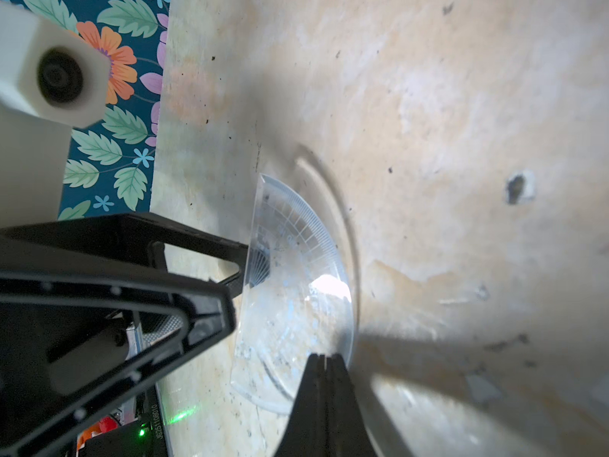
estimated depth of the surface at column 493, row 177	57 millimeters
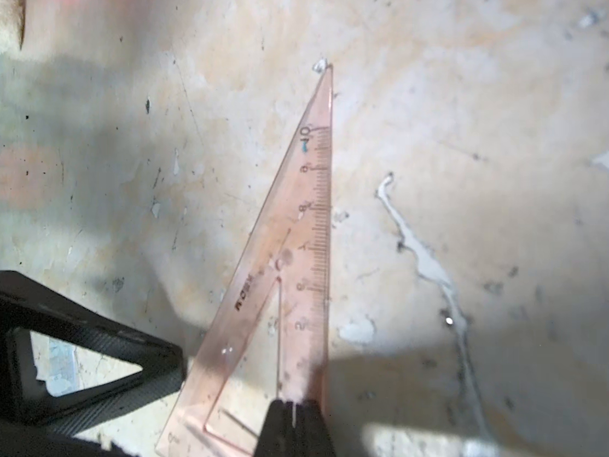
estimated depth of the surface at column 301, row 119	98 millimeters
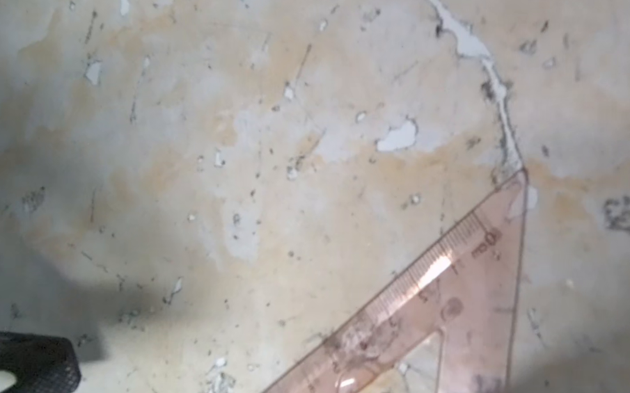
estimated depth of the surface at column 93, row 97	175 millimeters
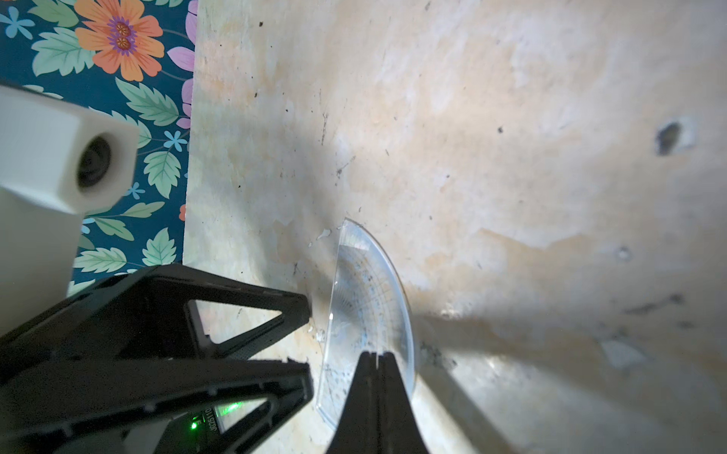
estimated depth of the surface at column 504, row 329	78 millimeters
